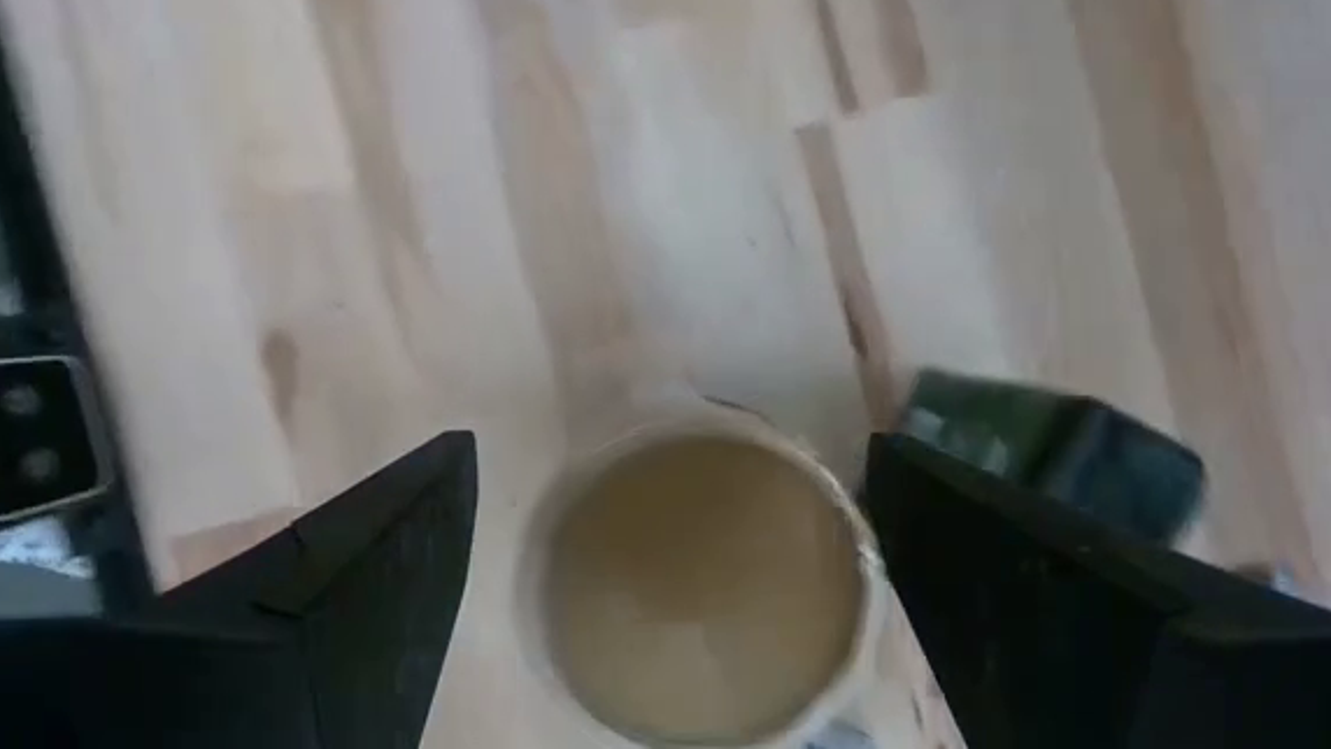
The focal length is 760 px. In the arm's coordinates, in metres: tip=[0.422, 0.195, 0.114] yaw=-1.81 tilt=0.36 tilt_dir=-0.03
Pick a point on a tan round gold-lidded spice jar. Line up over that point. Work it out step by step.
Tan round gold-lidded spice jar: pixel (696, 575)
Spot straight below the gripper: (675, 447)
Offset right in the picture ≈ 0.003 m
Offset up in the picture ≈ -0.021 m
Picture right, in the arm's axes = (cos(yaw), sin(yaw)) = (cos(-1.81), sin(-1.81)) = (-0.237, -0.972)
Picture up, in the arm's axes = (-sin(yaw), cos(yaw)) = (0.972, -0.237)
Move = offset right × picture right + offset up × picture up = 0.003 × (-0.237, -0.972) + (-0.021) × (0.972, -0.237) = (-0.021, 0.002) m
New position = tip + move = (0.422, 0.195) + (-0.021, 0.002) = (0.401, 0.197) m
Length of the move = √((-0.021)² + 0.002²) = 0.021 m
Lined up already (within 0.02 m)? 0.021 ≥ 0.02, so no
